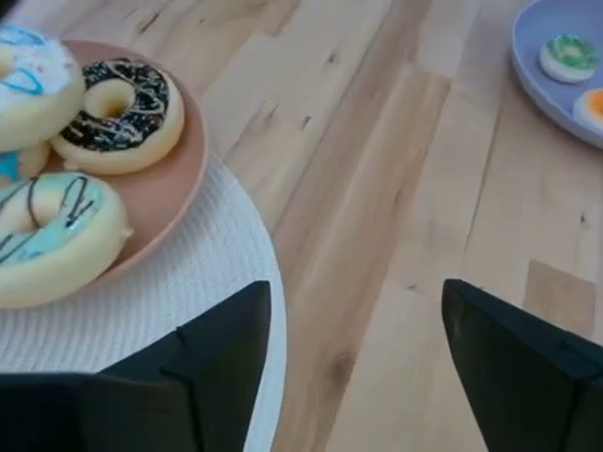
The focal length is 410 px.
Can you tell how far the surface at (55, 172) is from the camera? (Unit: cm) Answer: 24.9
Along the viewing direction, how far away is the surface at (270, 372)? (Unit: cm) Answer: 21.7
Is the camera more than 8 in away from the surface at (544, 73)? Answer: yes
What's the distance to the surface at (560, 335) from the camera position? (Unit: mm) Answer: 70
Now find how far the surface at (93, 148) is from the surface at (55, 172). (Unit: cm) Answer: 3.1
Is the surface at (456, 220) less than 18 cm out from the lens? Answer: no
